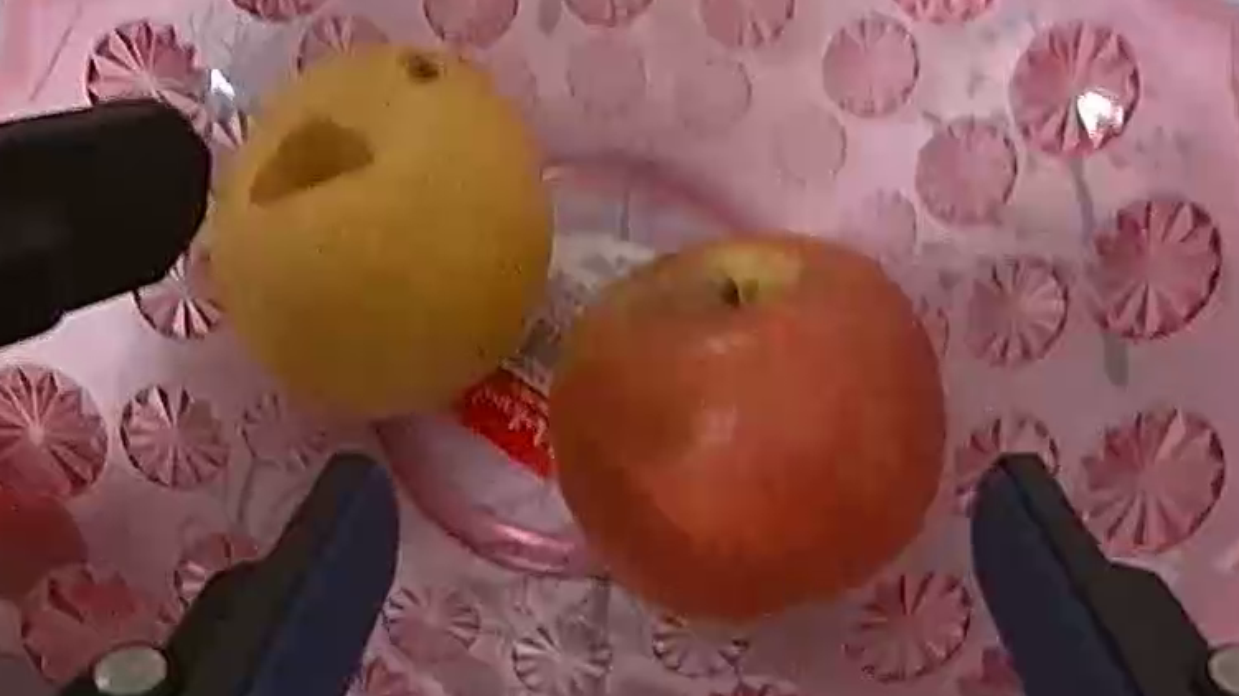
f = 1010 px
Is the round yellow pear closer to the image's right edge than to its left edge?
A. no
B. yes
A
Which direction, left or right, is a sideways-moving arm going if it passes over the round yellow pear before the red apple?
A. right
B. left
A
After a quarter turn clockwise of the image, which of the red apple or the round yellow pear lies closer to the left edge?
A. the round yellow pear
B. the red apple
B
